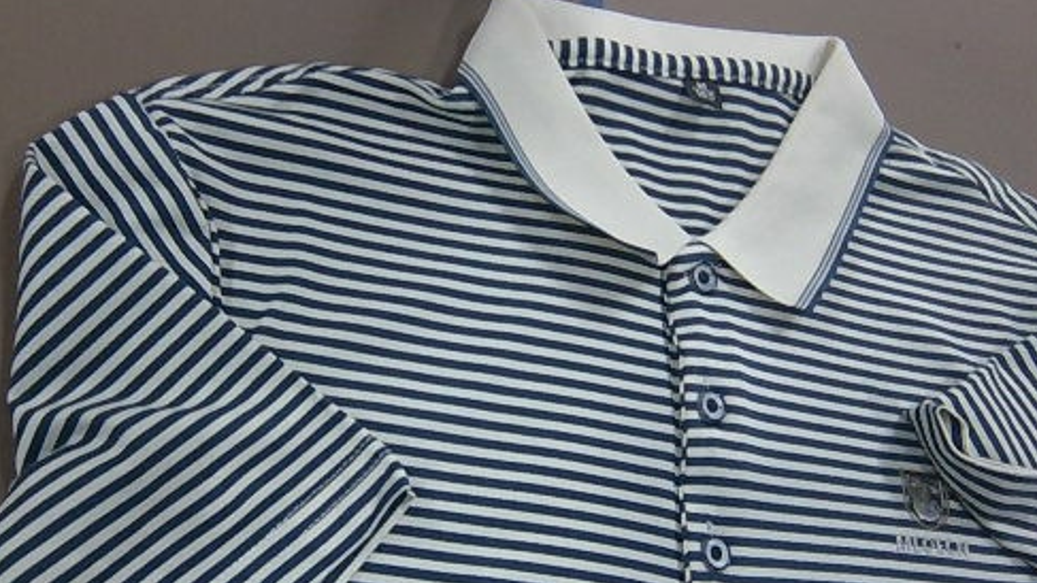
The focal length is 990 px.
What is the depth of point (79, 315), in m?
0.309
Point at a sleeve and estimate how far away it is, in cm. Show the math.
Position in the image: (194, 503)
Opposite edges: (16, 478), (382, 537)
Size in pixels = √((382 - 16)² + (537 - 478)²) = 371 px
Real size ≈ 10.9 cm
Depth = focal length · real size / size in pixels = 990 · 10.9 / 371 = 29.1 cm
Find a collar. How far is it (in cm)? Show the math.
Position in the image: (782, 239)
Opposite edges: (462, 61), (864, 188)
Size in pixels = √((864 - 462)² + (188 - 61)²) = 422 px
Real size ≈ 18.0 cm
Depth = focal length · real size / size in pixels = 990 · 18.0 / 422 = 42.2 cm
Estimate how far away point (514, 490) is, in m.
0.328
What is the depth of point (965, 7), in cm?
49.6
